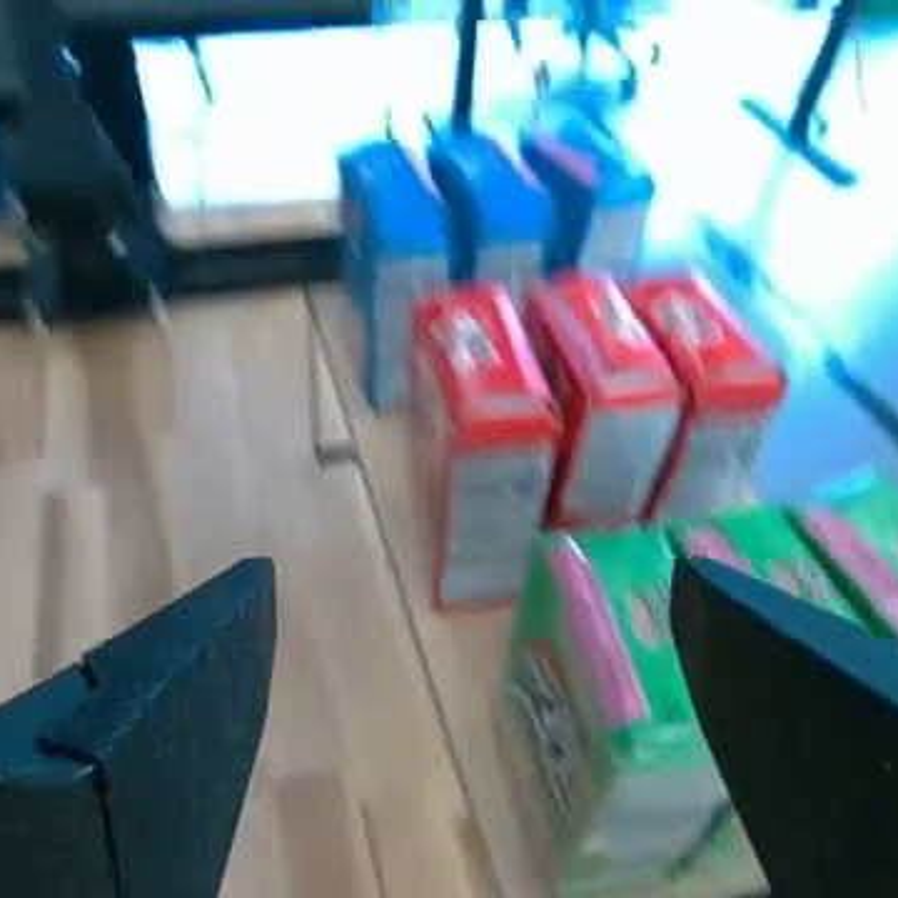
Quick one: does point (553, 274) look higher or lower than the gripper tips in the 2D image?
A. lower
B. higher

B

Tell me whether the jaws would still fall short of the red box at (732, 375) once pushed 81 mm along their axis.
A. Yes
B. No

A

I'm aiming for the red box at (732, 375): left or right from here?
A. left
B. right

B

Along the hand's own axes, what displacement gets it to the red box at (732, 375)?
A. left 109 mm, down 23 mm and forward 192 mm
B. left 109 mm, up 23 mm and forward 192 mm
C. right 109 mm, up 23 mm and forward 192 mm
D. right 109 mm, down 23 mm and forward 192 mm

D

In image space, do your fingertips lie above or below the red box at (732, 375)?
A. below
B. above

A

